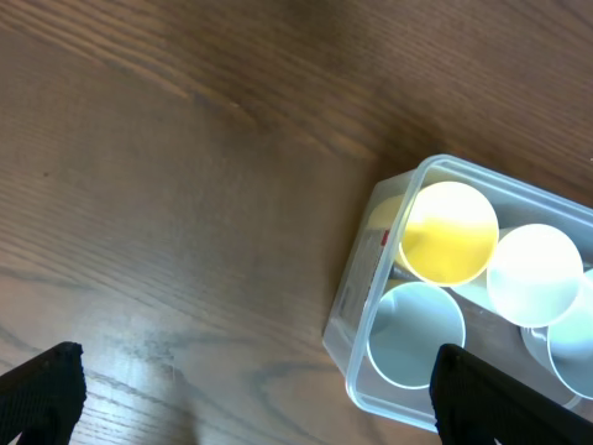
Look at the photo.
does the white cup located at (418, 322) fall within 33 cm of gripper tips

Yes.

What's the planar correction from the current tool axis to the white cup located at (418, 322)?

13.2 cm right and 13.7 cm down.

